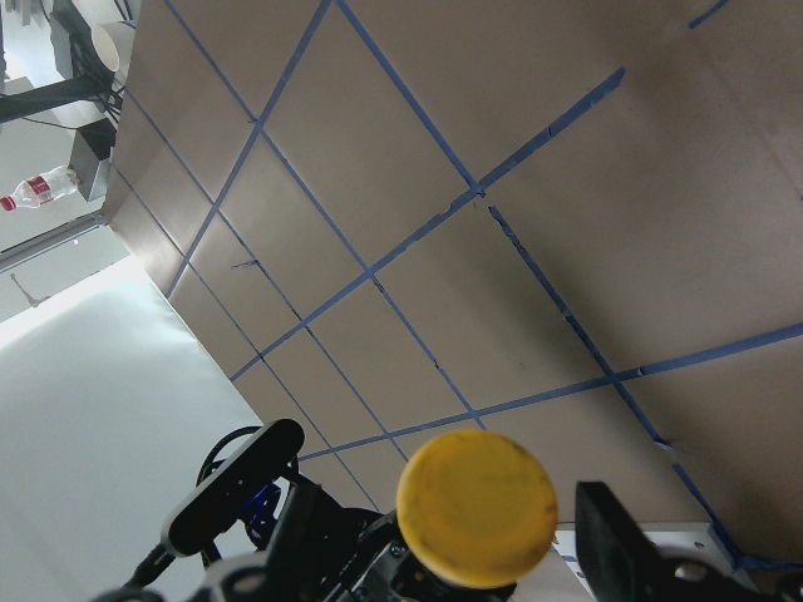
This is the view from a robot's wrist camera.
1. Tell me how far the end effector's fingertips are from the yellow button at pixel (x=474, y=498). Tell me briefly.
Right now, the yellow button at pixel (x=474, y=498) is 2.1 cm from the gripper tips.
